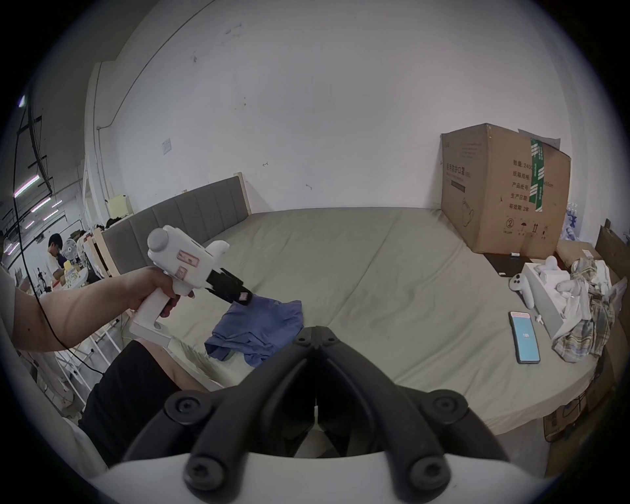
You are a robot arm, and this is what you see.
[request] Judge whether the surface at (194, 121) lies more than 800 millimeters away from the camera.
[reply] yes
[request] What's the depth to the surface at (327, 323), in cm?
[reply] around 42.4 centimeters
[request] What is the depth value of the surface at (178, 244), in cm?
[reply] around 23.8 centimeters
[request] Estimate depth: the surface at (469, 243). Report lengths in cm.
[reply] around 60.9 centimeters
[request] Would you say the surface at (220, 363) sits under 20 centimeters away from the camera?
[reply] no
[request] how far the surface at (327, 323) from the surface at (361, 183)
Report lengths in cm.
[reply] around 102.8 centimeters
